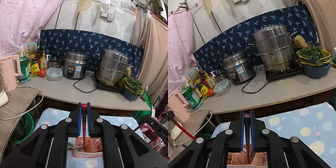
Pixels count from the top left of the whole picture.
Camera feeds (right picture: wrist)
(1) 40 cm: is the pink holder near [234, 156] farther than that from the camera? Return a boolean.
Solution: false
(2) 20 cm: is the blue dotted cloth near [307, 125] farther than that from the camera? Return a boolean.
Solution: true
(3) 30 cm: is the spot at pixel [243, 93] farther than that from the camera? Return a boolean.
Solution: true
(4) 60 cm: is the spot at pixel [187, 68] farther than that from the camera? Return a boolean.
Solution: true
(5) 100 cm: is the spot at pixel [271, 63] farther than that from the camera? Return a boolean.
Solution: false
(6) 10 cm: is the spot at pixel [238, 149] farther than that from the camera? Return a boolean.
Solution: false
